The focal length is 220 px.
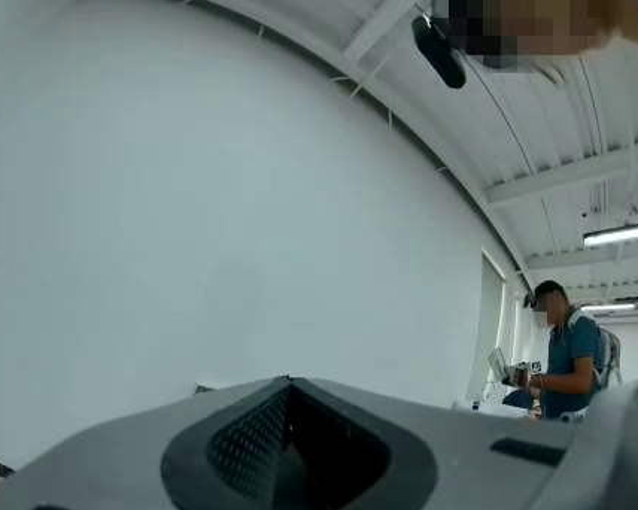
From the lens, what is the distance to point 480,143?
5.347 feet

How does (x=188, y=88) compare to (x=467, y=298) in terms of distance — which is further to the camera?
(x=467, y=298)

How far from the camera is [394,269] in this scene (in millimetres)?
1313

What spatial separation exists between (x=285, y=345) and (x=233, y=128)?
1.000 m

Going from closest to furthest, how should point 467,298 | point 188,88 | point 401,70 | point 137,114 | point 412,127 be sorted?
point 137,114 < point 188,88 < point 401,70 < point 412,127 < point 467,298

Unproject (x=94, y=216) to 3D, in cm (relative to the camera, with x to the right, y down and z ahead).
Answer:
(-78.4, -14.6, 56.4)

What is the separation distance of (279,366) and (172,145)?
1.022 m

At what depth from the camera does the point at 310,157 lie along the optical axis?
44.45 inches

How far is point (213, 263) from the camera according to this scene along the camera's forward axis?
0.788m

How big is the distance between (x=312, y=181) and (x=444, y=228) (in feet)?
4.096

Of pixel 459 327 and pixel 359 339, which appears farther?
pixel 459 327

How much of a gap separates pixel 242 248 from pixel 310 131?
774 millimetres

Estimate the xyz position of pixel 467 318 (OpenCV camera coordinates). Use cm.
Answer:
(128.3, 52.8, 175.0)

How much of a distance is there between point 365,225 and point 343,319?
52.8cm

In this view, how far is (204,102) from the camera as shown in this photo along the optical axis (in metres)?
0.865

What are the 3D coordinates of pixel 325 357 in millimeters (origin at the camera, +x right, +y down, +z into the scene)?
(38, 464, 971)

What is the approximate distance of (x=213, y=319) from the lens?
0.749 m

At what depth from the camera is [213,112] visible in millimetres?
883

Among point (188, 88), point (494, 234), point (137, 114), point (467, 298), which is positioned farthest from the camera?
point (494, 234)

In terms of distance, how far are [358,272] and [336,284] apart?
0.160m

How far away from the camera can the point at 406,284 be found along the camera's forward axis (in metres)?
1.355

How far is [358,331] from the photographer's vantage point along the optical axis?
109.3cm

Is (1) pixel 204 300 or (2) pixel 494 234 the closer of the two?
(1) pixel 204 300
